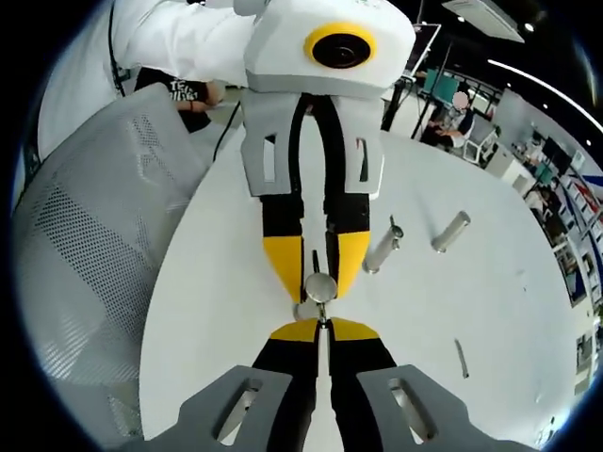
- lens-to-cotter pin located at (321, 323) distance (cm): 10.9
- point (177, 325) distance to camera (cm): 13.0
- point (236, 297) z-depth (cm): 16.0
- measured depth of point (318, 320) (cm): 10.9
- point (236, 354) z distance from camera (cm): 12.9
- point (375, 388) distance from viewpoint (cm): 4.6
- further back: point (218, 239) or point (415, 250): point (415, 250)
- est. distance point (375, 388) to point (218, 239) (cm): 19.4
